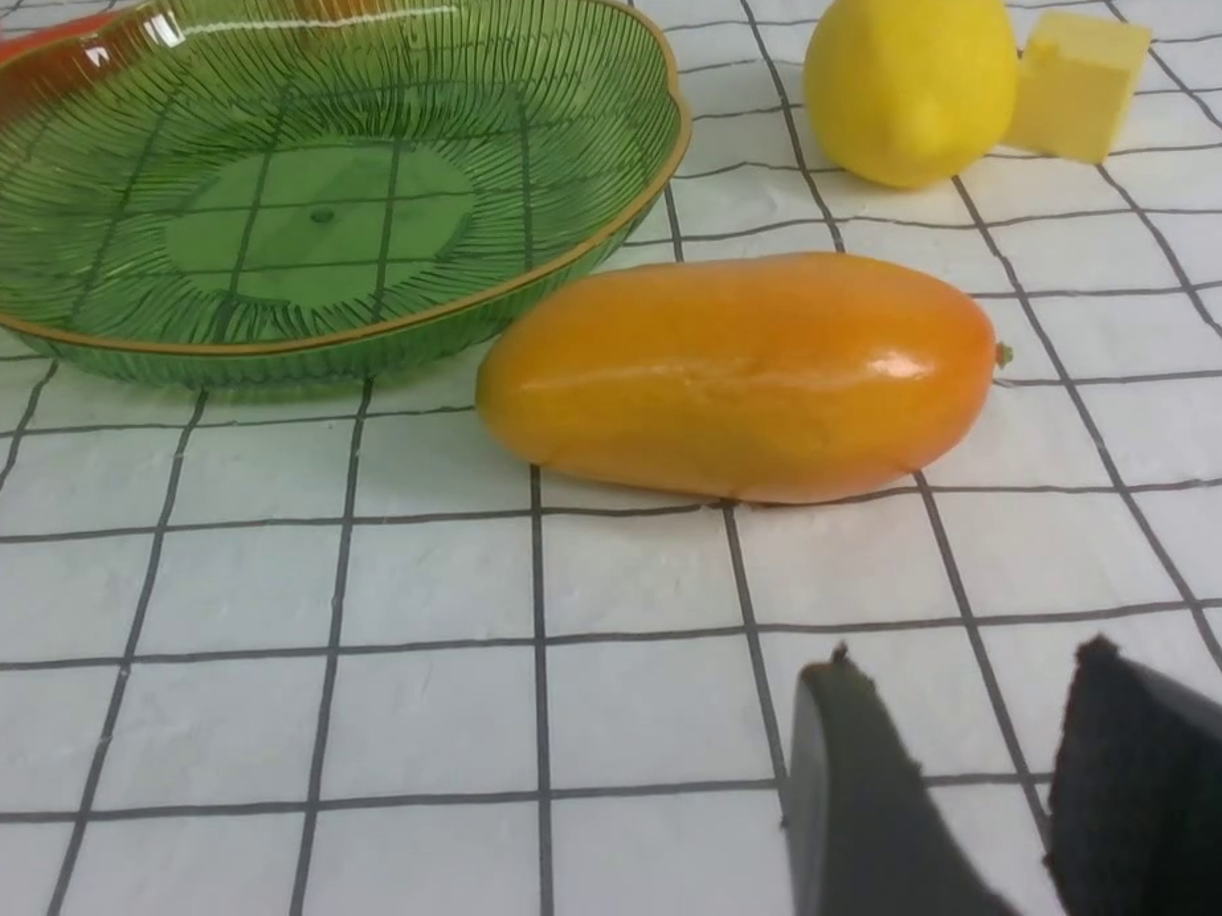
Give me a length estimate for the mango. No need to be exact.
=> 12 centimetres.
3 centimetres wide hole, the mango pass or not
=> Nope.
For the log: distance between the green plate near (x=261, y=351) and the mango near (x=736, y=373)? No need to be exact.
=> 12 centimetres.
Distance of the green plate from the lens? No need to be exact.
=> 30 centimetres.
